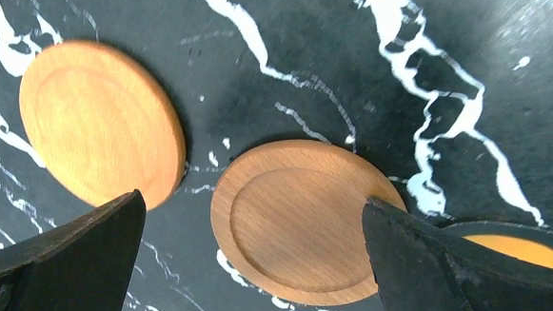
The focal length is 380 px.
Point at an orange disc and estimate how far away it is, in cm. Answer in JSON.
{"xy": [102, 123], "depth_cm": 17.4}
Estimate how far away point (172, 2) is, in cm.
14.2
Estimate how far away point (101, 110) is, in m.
0.171
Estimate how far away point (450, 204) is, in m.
0.147
